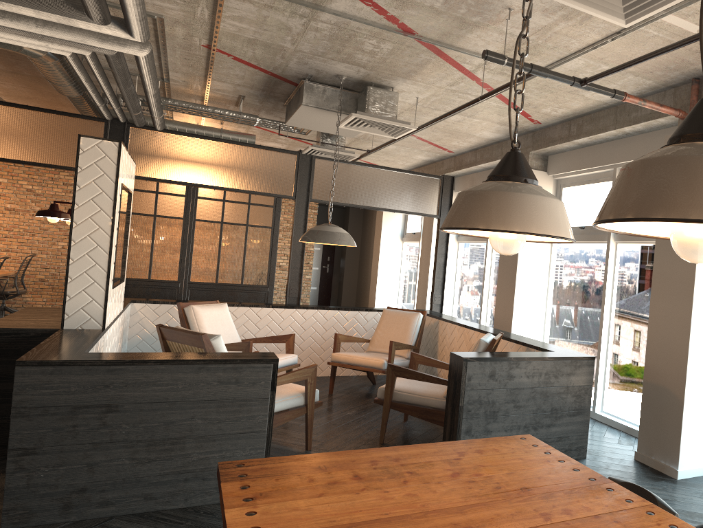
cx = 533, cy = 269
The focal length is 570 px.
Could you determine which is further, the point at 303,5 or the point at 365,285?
the point at 365,285

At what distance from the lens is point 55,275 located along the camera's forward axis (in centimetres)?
980

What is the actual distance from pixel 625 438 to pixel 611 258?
5.90 ft

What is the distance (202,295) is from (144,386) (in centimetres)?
527

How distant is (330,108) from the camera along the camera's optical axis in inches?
219

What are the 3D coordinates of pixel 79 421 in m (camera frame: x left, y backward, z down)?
(2.30, -2.91, 0.77)

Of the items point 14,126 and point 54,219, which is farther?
point 14,126

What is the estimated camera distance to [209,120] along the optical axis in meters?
7.62

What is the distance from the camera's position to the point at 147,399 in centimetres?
305

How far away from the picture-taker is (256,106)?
663 centimetres

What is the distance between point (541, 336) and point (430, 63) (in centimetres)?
352

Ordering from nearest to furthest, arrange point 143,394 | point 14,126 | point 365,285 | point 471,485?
1. point 471,485
2. point 143,394
3. point 14,126
4. point 365,285

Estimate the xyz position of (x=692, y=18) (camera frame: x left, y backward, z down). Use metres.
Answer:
(-0.98, -3.52, -1.54)

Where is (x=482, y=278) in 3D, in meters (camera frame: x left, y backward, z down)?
(0.76, -8.58, 0.12)

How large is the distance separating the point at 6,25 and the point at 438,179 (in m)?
5.13

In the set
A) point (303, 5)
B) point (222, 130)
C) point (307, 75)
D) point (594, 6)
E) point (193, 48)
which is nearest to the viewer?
point (594, 6)

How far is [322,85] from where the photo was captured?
18.1 feet

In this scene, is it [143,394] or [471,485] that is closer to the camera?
[471,485]

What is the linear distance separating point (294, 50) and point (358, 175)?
10.2ft

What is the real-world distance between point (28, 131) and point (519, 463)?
269 inches

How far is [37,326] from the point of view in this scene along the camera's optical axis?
3764 millimetres

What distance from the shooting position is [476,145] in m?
7.75

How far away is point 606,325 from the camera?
594 centimetres
